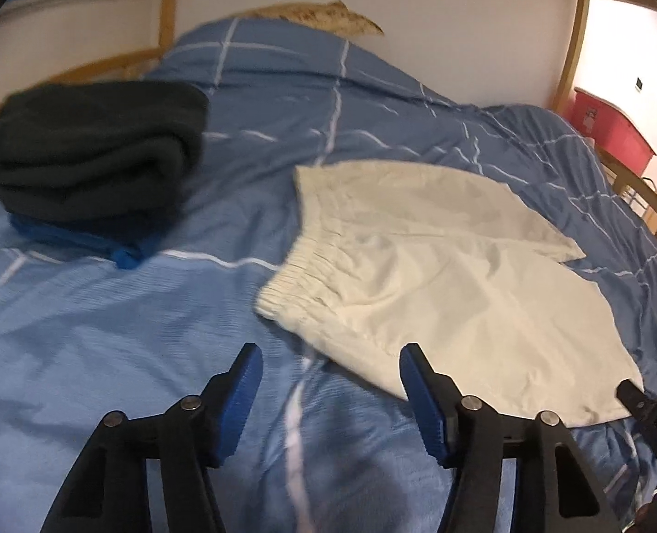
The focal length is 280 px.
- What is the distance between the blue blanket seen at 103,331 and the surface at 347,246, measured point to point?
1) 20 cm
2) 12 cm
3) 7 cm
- 1)
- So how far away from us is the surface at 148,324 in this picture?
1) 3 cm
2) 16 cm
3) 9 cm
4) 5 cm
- 2)
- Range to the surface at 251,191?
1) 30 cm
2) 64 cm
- 1)
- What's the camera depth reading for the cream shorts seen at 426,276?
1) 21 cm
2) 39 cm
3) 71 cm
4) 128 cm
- 1)
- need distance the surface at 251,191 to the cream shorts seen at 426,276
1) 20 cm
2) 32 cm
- 1)
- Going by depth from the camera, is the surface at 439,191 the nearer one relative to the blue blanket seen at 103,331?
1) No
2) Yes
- 1)
